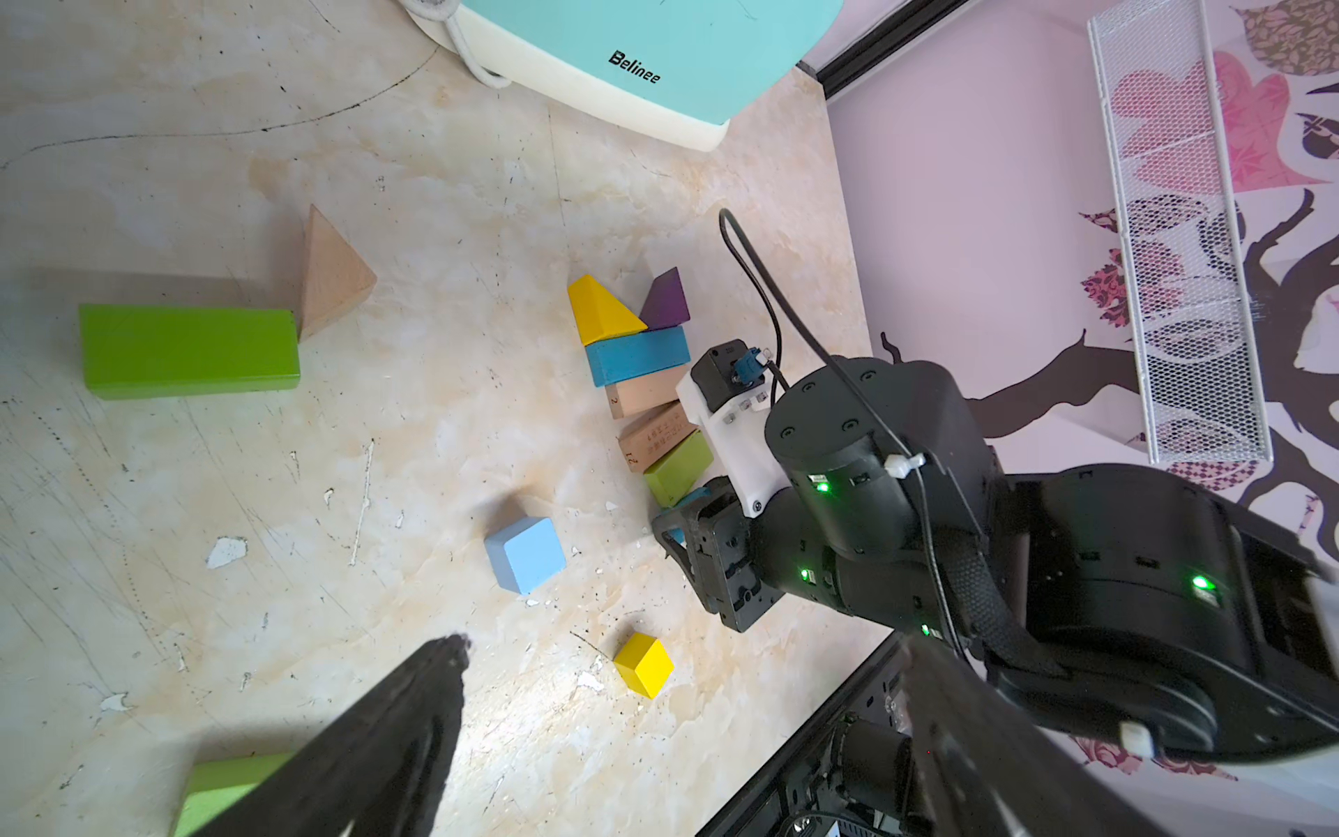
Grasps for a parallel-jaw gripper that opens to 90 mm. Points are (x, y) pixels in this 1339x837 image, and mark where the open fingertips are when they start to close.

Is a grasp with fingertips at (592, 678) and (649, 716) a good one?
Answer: No

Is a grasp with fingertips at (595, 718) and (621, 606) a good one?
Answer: No

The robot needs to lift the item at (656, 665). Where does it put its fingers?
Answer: [[614, 693], [657, 633]]

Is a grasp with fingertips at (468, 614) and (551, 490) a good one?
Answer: Yes

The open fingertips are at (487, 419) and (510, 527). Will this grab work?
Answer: No

